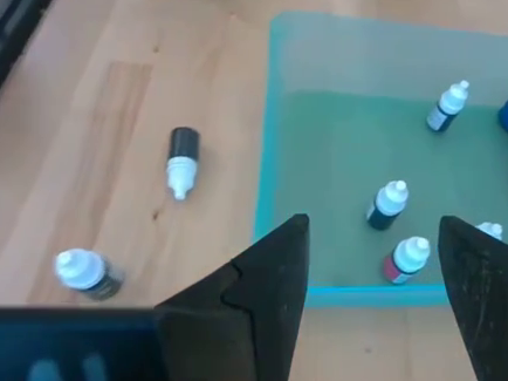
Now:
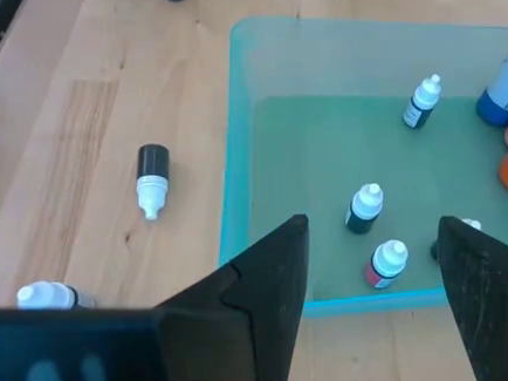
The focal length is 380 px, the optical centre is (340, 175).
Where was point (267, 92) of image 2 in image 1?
[296, 86]
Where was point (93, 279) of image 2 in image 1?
[121, 253]
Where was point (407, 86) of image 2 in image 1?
[434, 90]
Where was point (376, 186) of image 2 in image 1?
[402, 184]
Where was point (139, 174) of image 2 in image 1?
[171, 154]
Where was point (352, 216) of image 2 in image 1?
[376, 211]
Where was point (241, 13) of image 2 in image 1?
[274, 8]
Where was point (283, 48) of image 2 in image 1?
[317, 44]
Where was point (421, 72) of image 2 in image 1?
[448, 77]
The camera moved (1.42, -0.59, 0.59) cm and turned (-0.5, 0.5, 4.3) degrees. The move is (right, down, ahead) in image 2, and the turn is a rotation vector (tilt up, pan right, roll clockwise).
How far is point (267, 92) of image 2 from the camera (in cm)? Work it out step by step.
In image 1: (296, 86)
Lens distortion: small
With the camera's turn undone = (296, 86) rotated by (0.5, -0.5, -4.3) degrees = (286, 86)
Parallax in x = 286 − 267 = 19 px
Pixels from centre = 286 − 340 = -54 px
Depth = (focal length × move right − pixels from centre × move ahead) ÷ parallax = (380 × 1.42 − (-54) × 0.59) ÷ 19 = (539.6 − (-31.86)) ÷ 19 = 571.46 ÷ 19 = 30.1 cm
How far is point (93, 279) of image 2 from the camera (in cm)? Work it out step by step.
In image 1: (121, 253)
Lens distortion: small
With the camera's turn undone = (121, 253) rotated by (0.5, -0.5, -4.3) degrees = (123, 266)
Parallax in x = 123 − 93 = 30 px
Pixels from centre = 123 − 340 = -217 px
Depth = (focal length × move right − pixels from centre × move ahead) ÷ parallax = (380 × 1.42 − (-217) × 0.59) ÷ 30 = (539.6 − (-128.03)) ÷ 30 = 667.63 ÷ 30 = 22.3 cm
